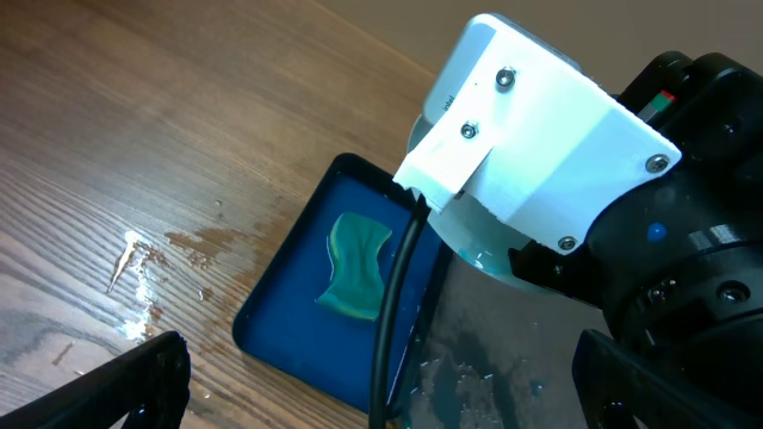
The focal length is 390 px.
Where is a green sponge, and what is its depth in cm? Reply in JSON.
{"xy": [353, 293], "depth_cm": 41.7}
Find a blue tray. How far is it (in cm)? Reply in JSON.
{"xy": [308, 340], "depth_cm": 40.5}
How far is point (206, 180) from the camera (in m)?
0.450
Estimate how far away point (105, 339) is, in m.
0.346
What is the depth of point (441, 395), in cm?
43.1
